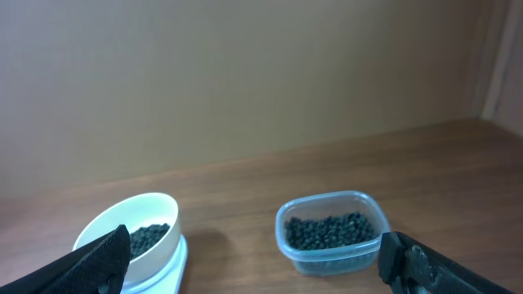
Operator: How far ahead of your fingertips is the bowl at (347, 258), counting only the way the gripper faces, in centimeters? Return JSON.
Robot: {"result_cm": 18.6}
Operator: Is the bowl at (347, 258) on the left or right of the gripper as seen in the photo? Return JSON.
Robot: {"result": "right"}
